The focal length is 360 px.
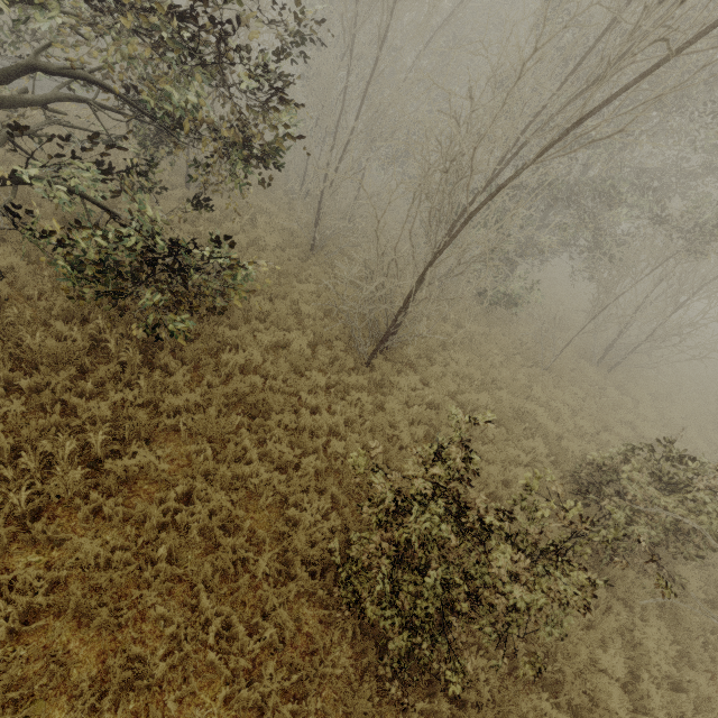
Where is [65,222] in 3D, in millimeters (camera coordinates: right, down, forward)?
(-7655, -3557, 9367)

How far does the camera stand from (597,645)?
19.2 feet

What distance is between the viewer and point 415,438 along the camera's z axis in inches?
321

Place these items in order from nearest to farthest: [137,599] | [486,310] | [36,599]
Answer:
[36,599], [137,599], [486,310]

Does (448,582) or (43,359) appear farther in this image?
(43,359)

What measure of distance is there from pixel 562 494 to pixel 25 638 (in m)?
5.87

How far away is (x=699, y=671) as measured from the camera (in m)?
6.43

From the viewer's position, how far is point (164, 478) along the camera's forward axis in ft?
18.4

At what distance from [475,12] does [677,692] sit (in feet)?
85.7

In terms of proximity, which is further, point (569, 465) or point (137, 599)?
point (569, 465)

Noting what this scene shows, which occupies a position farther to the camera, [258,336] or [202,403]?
[258,336]

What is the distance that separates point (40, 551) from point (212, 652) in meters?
2.45

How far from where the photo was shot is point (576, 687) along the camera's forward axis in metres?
5.28

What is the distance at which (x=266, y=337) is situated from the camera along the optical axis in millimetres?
8586

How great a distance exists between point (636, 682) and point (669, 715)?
744 mm

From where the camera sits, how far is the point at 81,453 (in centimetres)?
545

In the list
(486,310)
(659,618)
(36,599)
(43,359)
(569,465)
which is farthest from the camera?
(486,310)

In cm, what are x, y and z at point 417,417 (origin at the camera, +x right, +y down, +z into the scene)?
(142, 142, 866)

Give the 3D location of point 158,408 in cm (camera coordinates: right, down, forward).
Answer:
(-341, 85, 611)

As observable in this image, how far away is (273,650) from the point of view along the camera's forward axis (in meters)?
4.55

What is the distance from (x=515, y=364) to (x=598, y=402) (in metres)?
3.85

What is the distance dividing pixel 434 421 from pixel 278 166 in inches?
245

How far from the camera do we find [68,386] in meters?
5.68
